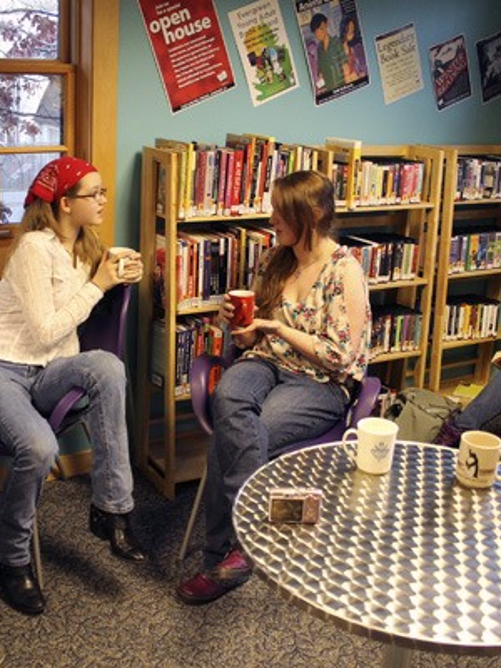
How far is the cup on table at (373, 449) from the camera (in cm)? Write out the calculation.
Edge pixels: (371, 416), (371, 475)
True size ≈ 13.1 cm
Size in the image = 475 - 416 = 59 px
Focal length ≈ 910 px
Depth = focal length * true size / size in the image = 910 * 13.1 / 59 = 202.1 cm
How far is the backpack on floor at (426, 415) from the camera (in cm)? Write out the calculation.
Edge pixels: (433, 392), (400, 439)
True size ≈ 22.5 cm
Size in the image = sqrt((433 - 400)^2 + (439 - 392)^2) = 57 px
Depth = focal length * true size / size in the image = 910 * 22.5 / 57 = 359.2 cm
